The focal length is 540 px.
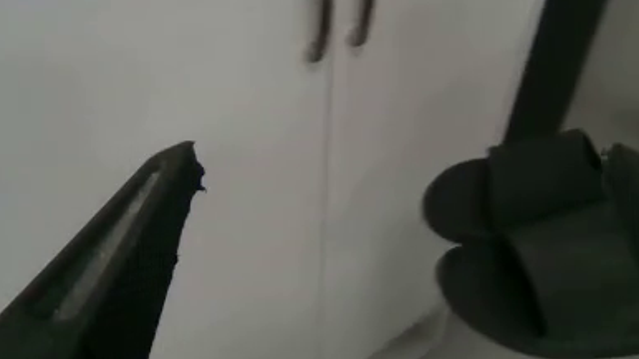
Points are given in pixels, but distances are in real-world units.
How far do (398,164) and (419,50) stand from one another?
7.8 centimetres

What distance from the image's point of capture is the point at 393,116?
318mm

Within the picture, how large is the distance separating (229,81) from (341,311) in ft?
0.778

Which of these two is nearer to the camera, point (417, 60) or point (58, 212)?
point (58, 212)

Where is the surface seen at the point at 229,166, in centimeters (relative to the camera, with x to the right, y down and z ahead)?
(-4.1, -0.6, 25.7)

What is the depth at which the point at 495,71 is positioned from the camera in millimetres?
368

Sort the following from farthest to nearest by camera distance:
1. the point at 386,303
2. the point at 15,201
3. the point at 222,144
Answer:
1. the point at 386,303
2. the point at 222,144
3. the point at 15,201

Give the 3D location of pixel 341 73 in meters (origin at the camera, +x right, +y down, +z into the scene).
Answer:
(0.012, -0.054, 0.273)

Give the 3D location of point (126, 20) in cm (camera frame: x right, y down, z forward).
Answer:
(-6.6, -5.5, 19.1)

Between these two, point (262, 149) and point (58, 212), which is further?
point (262, 149)

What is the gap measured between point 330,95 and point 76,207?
0.127 meters

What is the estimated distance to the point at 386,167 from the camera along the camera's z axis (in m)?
0.343

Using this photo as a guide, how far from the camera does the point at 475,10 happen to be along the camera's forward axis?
1.040 ft

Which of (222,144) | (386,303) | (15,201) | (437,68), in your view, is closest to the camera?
(15,201)

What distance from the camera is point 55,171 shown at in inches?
7.95

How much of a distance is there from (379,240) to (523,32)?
0.178 m

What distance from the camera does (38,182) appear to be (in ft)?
0.655

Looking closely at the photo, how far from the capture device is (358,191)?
1.102 feet

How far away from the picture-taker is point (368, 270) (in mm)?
401

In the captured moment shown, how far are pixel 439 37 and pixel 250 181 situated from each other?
0.450 ft

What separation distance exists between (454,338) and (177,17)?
2.288ft

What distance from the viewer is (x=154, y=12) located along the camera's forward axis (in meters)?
0.196

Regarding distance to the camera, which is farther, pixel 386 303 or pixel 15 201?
pixel 386 303
